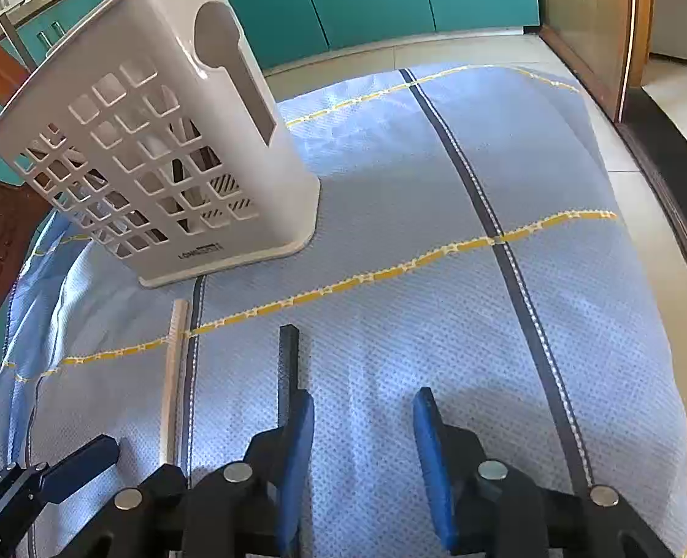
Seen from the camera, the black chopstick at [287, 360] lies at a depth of 16.8 cm.
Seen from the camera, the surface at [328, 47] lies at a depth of 131.6 cm.
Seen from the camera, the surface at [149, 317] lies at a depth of 22.2 cm.
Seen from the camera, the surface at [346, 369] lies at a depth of 15.8 cm.
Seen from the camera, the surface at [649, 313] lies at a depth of 12.2 cm.
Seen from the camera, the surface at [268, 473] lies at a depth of 7.8 cm.
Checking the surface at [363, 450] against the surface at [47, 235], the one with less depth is the surface at [363, 450].
